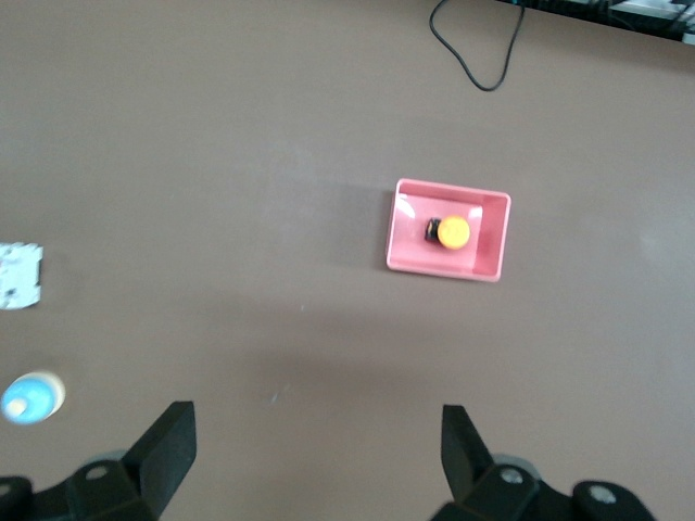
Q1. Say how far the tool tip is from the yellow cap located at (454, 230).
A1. 37.6 centimetres

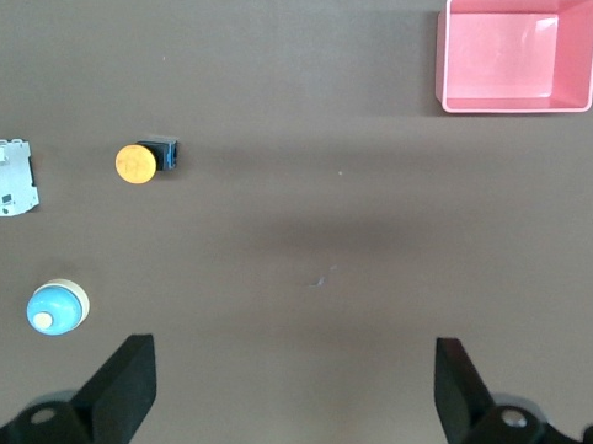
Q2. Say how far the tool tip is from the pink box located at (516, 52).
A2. 44.9 centimetres

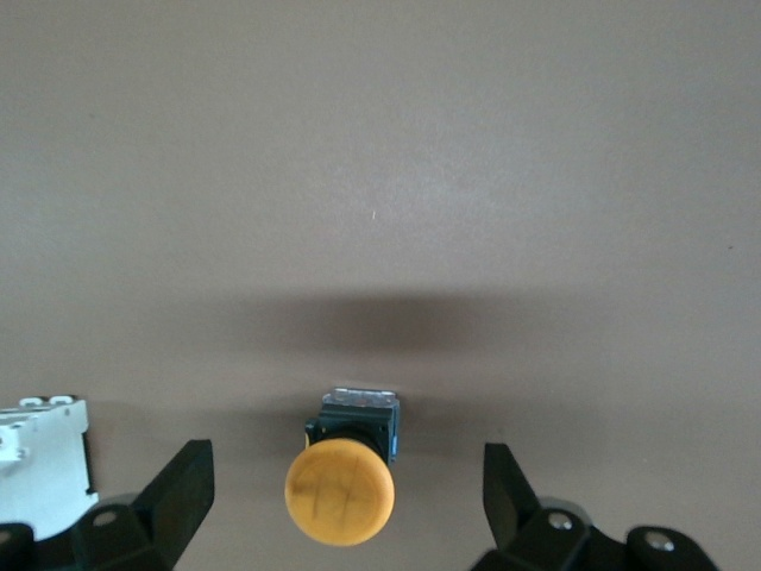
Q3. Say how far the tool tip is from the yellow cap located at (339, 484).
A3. 1.1 centimetres

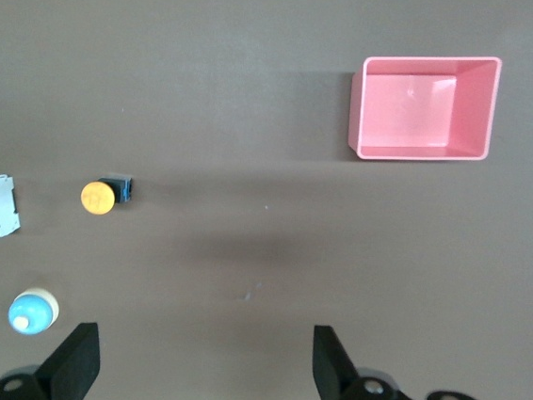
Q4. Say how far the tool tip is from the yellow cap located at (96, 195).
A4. 30.7 centimetres

